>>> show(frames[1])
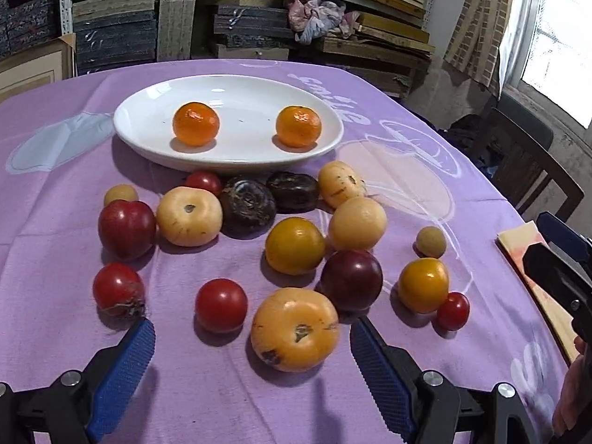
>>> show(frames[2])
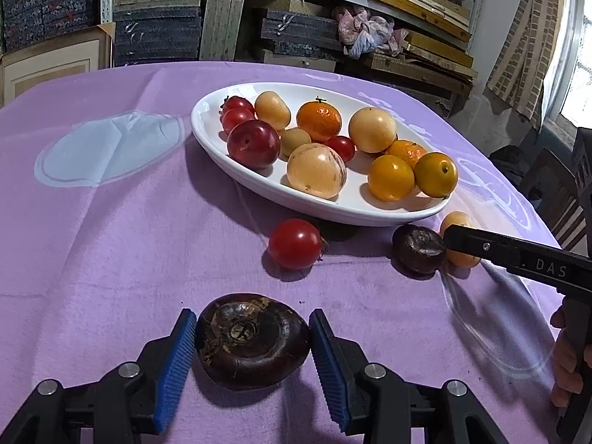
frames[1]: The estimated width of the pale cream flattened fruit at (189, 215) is 0.046 m.
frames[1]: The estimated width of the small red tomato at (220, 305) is 0.029 m.
